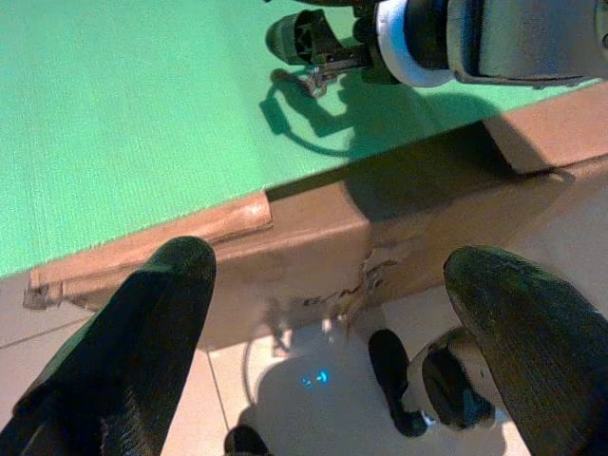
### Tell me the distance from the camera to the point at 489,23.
It's 13.8 cm away.

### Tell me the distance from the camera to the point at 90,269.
It's 23.5 cm away.

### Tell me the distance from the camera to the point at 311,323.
It's 69.9 cm away.

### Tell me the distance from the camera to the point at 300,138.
It's 27.0 cm away.

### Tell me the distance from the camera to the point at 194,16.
It's 31.5 cm away.

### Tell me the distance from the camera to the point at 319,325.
It's 70.9 cm away.

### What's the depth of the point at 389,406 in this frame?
It's 63.6 cm away.

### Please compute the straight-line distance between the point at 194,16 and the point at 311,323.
roughly 52.7 cm

